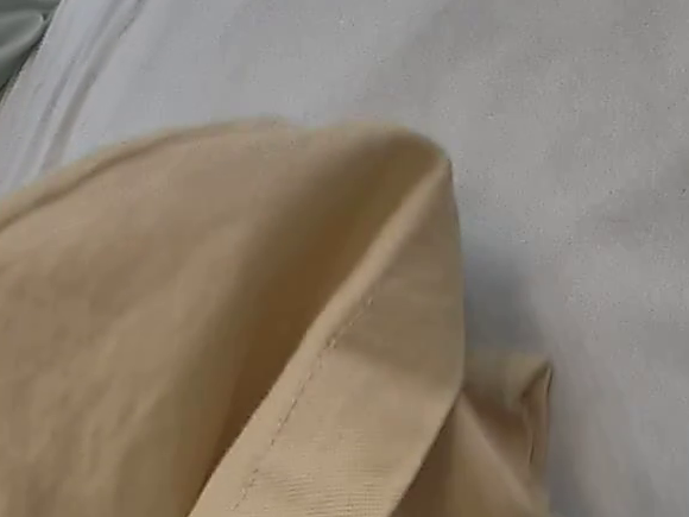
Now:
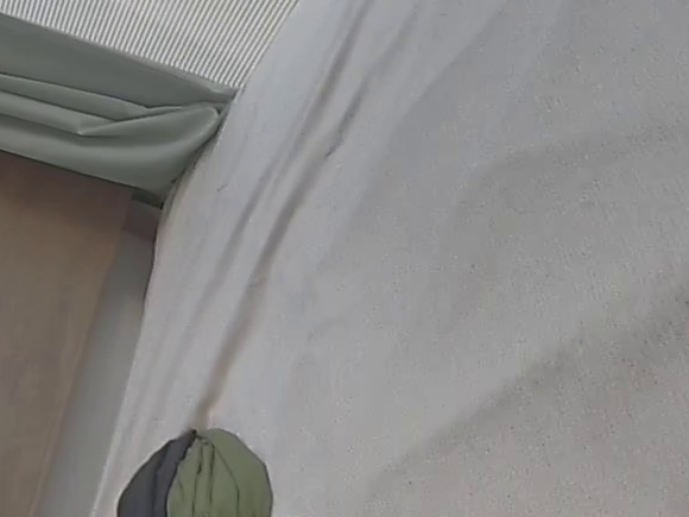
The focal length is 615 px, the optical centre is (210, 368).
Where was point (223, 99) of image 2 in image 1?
[50, 5]
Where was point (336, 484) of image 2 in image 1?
hidden
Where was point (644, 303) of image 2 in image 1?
[365, 75]
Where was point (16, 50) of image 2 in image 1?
out of view
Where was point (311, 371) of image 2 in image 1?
hidden
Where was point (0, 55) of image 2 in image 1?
out of view
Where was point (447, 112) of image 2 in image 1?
out of view
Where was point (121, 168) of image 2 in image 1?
out of view
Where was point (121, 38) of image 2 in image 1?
out of view
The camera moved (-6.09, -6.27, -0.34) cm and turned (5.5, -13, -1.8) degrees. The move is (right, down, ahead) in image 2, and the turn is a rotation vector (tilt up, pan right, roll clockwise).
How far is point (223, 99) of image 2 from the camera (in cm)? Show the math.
Match in image 1: (50, 5)
Lens distortion: too large to triangulate
Depth by eye ≈ 122.8 cm
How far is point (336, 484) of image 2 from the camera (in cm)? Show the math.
Match in image 1: hidden, so can't triangulate
Depth by eye ≈ 38.3 cm
